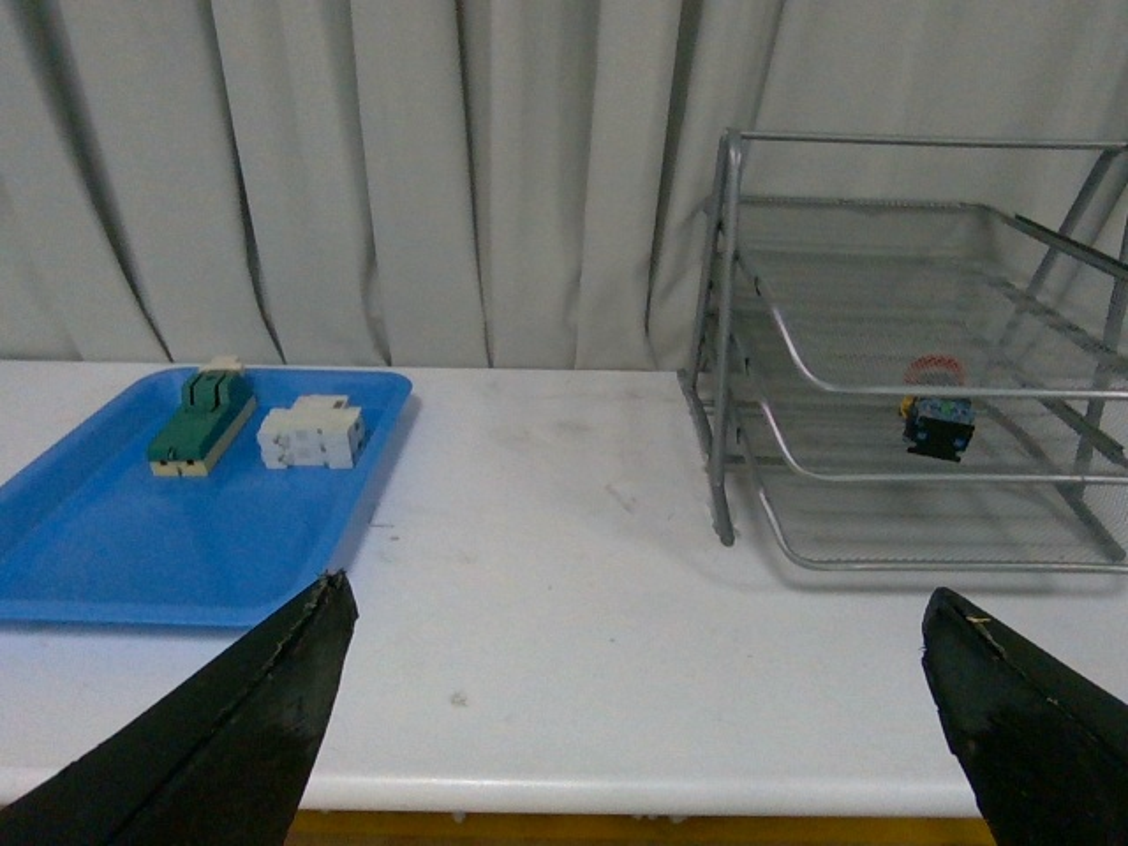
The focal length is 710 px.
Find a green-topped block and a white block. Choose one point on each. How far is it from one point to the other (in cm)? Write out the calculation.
Green-topped block: at (200, 425), depth ≈ 57.2 cm
White block: at (312, 436), depth ≈ 55.6 cm
Offset in the image plane ≈ 9.9 cm
Depth offset = 57.2 − 55.6 = 1.6 cm
Total distance = √(offset in the image plane² + depth offset²) = √(9.9² + 1.6²) = 10.0 cm
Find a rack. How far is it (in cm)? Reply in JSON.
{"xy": [723, 353], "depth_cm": 49.8}
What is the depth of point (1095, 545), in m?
0.515
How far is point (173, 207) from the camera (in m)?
0.638
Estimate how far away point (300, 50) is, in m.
0.561
